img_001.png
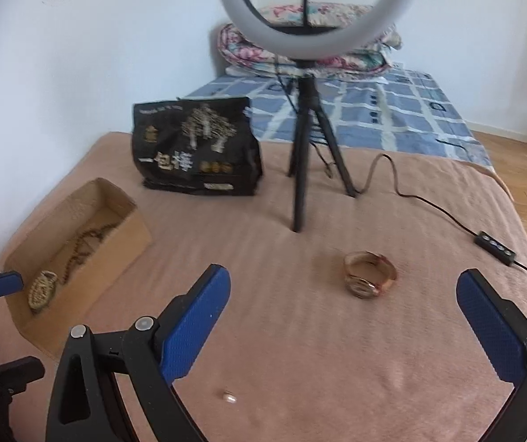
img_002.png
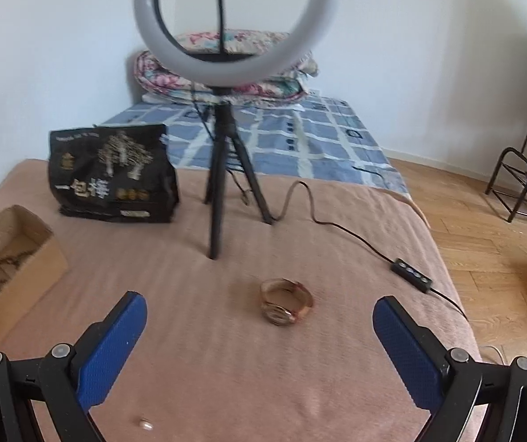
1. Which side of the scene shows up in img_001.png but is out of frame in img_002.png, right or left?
left
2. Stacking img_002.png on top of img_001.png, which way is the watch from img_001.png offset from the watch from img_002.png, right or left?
right
